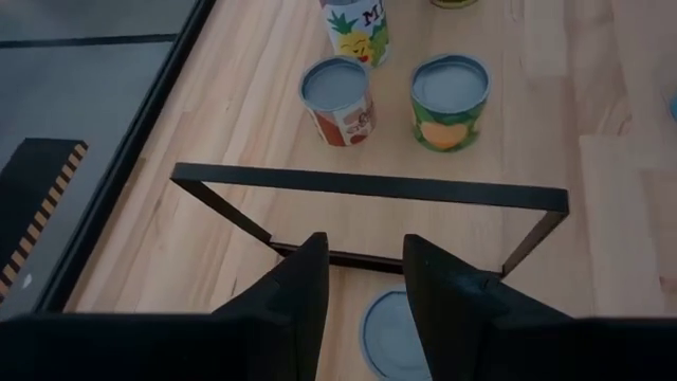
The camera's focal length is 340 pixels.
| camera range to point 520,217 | 279 millimeters |
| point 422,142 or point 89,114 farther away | point 89,114 |
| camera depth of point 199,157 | 430 millimeters |
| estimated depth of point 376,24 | 344 millimeters |
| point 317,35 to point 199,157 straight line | 238 millimeters |
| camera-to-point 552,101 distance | 362 millimeters |
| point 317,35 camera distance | 487 millimeters |
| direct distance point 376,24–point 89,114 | 2197 millimeters |
